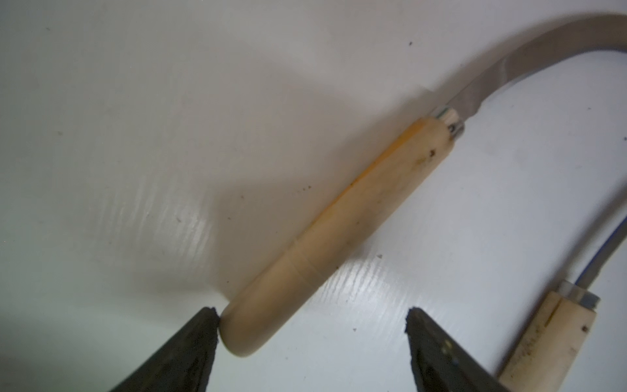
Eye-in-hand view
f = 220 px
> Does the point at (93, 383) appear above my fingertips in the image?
No.
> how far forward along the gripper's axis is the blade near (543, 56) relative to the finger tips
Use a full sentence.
The remaining forward travel before the fingers are even with the blade near (543, 56) is 61 mm.
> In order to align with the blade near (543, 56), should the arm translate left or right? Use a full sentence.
The lateral correction needed for the blade near (543, 56) is to the right.
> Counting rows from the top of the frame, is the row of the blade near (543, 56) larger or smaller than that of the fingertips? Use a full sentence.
The row number is smaller for the blade near (543, 56).
